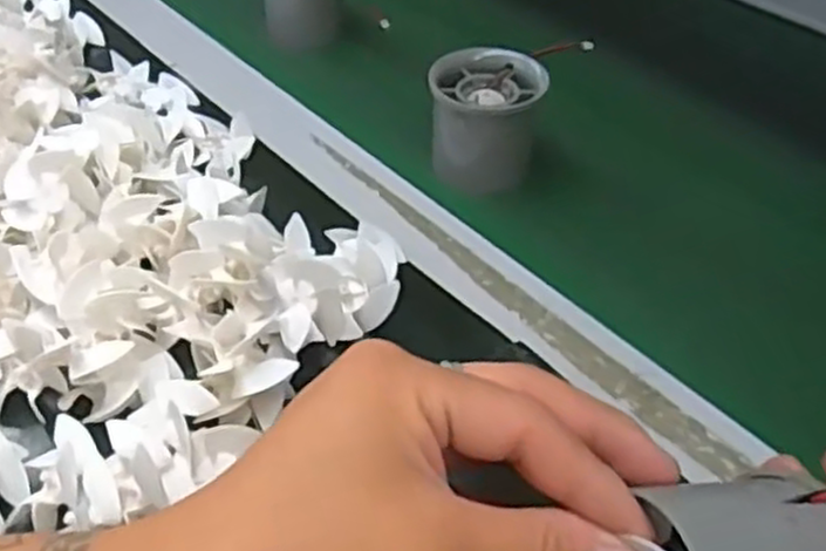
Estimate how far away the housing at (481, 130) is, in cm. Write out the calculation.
Opposite edges: (488, 47), (488, 195)
Real size ~ 7.5 cm
Size in the image = 195 - 47 = 148 px
Focal length ~ 870 px
Depth = focal length * real size / size in the image = 870 * 7.5 / 148 = 44.1 cm
